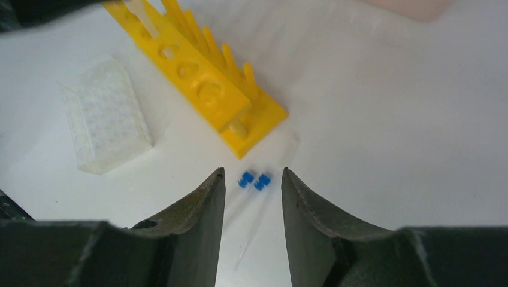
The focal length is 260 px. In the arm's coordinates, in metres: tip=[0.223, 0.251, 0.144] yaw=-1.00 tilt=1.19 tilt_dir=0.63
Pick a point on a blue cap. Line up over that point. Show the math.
Blue cap: at (245, 179)
Going straight down, the gripper lands at: (273, 195)
Error right in the image ≈ -0.028 m
Error up in the image ≈ 0.017 m
Image right, in the arm's axes = (cos(yaw), sin(yaw)) = (cos(-1.00), sin(-1.00)) = (0.540, -0.841)
Image up, in the arm's axes = (-sin(yaw), cos(yaw)) = (0.841, 0.540)
Move = error right × image right + error up × image up = -0.028 × (0.540, -0.841) + 0.017 × (0.841, 0.540) = (-0.001, 0.033) m
Target = tip + move = (0.223, 0.251) + (-0.001, 0.033) = (0.222, 0.284) m
Distance to move = √((-0.001)² + 0.033²) = 0.033 m
Lined up already (within 0.02 m)? 0.033 ≥ 0.02, so no
